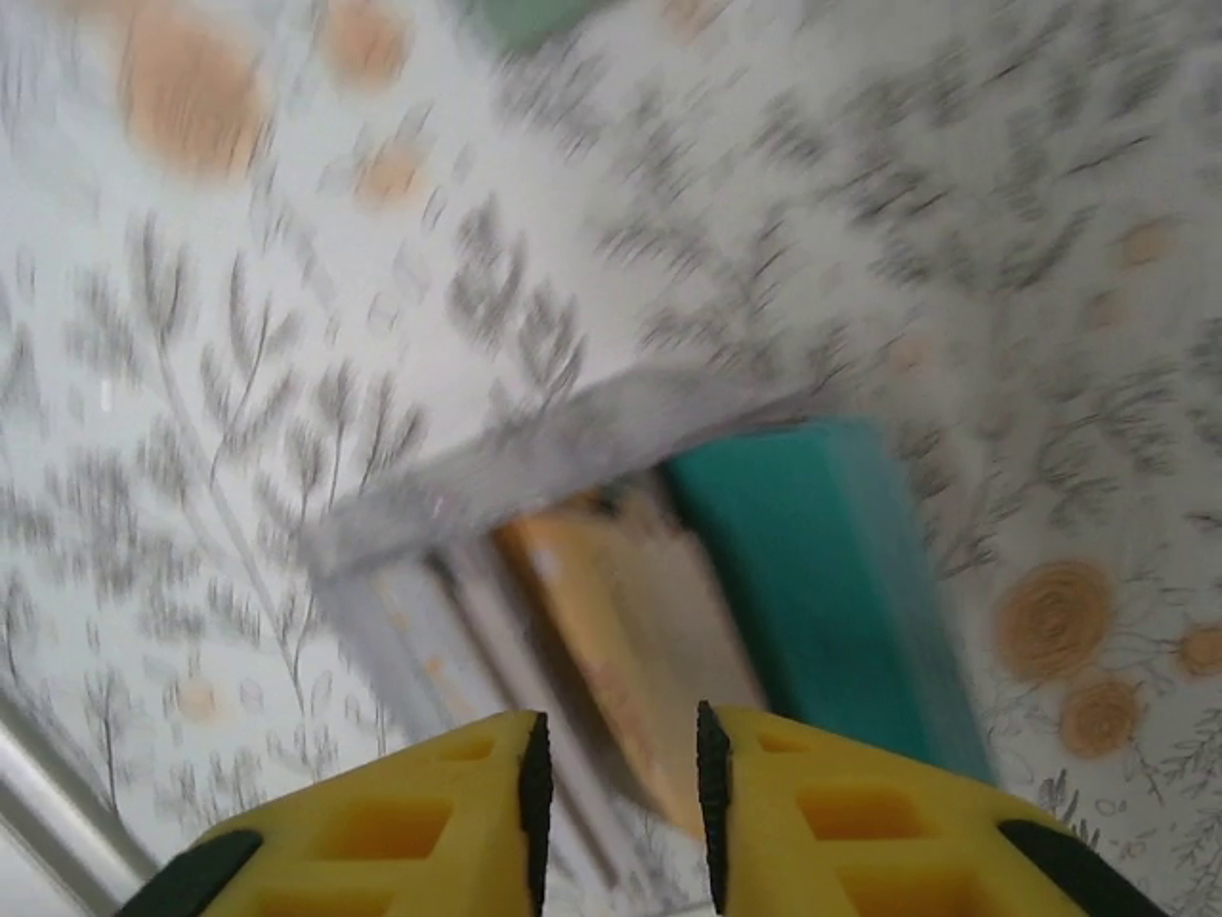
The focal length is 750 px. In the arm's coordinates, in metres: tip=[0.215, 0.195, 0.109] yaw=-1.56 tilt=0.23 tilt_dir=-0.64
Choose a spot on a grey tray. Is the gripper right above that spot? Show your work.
Grey tray: pixel (554, 455)
Going straight down, the gripper lands at: (587, 594)
Gap right in the picture: about -0.002 m
Gap up in the picture: about 0.015 m
Picture right, in the arm's axes = (cos(yaw), sin(yaw)) = (cos(-1.56), sin(-1.56)) = (0.011, -1.000)
Picture up, in the arm's axes = (-sin(yaw), cos(yaw)) = (1.000, 0.011)
Move = gap right * picture right + gap up * picture up = -0.002 * (0.011, -1.000) + 0.015 * (1.000, 0.011) = (0.015, 0.002) m
New position = tip + move = (0.215, 0.195) + (0.015, 0.002) = (0.230, 0.197) m
Distance to move = sqrt(0.015^2 + 0.002^2) = 0.015 m
Lined up (within 0.02 m)? 0.015 < 0.02, so yes
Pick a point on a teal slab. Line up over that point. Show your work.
Teal slab: pixel (821, 575)
Going straight down, the gripper lands at: (587, 594)
Gap right in the picture: about 0.040 m
Gap up in the picture: about 0.005 m
Picture right, in the arm's axes = (cos(yaw), sin(yaw)) = (cos(-1.56), sin(-1.56)) = (0.011, -1.000)
Picture up, in the arm's axes = (-sin(yaw), cos(yaw)) = (1.000, 0.011)
Move = gap right * picture right + gap up * picture up = 0.040 * (0.011, -1.000) + 0.005 * (1.000, 0.011) = (0.005, -0.040) m
New position = tip + move = (0.215, 0.195) + (0.005, -0.040) = (0.220, 0.155) m
Distance to move = sqrt(0.005^2 + (-0.040)^2) = 0.040 m
Lined up to begin with (within 0.02 m)? 0.040 >= 0.02, so no
